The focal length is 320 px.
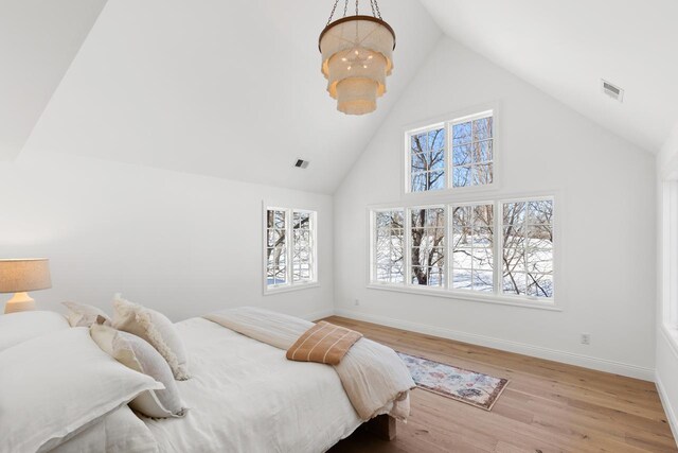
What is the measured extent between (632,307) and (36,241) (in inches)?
223

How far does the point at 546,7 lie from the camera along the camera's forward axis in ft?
7.17

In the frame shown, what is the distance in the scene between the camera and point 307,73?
143 inches

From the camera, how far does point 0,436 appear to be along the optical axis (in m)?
0.89

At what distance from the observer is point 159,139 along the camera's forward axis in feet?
11.2

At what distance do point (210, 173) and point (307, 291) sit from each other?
241 centimetres

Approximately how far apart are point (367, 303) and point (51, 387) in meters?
4.54

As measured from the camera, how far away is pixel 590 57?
2326 millimetres

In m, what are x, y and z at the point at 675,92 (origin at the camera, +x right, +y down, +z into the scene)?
(2.03, -0.81, 1.96)

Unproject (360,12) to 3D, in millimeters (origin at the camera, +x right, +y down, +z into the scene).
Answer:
(230, -2268, 3434)

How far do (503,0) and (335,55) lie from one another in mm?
1572

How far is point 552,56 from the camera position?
2.76 m

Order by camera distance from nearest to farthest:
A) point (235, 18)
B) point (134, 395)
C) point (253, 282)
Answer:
1. point (134, 395)
2. point (235, 18)
3. point (253, 282)

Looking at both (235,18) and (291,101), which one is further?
(291,101)

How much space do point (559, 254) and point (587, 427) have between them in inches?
71.3

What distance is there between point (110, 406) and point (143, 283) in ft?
9.32

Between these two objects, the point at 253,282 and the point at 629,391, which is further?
the point at 253,282

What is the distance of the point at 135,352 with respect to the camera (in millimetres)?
1433

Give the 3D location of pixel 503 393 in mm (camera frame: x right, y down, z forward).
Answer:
(1452, 1466, 2855)

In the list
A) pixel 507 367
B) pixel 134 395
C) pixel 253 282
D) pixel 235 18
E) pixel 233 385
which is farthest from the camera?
pixel 253 282

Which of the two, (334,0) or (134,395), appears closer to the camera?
(134,395)

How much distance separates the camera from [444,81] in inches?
177

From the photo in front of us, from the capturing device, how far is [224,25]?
2.82 meters
